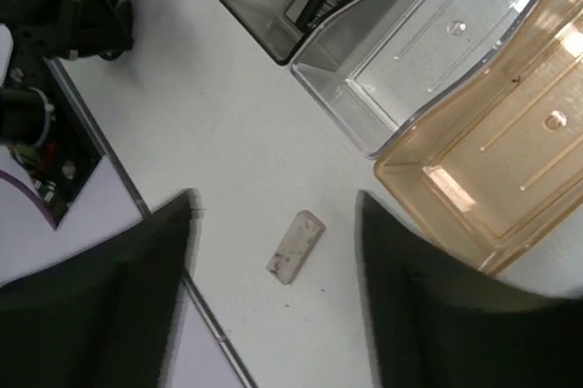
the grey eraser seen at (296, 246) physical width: 2.3 cm
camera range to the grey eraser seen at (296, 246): 34.3 cm
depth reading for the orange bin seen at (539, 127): 27.1 cm
